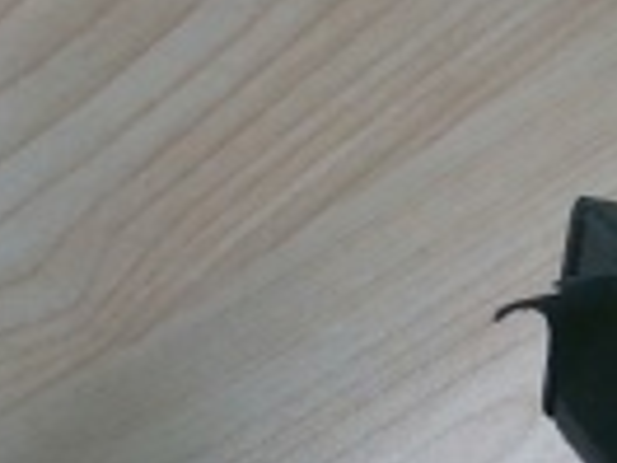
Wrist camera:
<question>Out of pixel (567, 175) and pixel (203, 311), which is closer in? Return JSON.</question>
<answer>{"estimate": "pixel (203, 311)"}</answer>
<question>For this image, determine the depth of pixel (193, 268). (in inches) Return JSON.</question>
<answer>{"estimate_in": 6.8}</answer>
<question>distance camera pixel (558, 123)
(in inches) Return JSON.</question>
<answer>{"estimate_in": 8.0}</answer>
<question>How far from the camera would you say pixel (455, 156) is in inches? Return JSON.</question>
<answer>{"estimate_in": 7.6}</answer>
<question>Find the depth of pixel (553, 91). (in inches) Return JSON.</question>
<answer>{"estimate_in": 8.1}</answer>
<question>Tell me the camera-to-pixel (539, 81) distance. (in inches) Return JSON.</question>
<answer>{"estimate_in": 8.1}</answer>
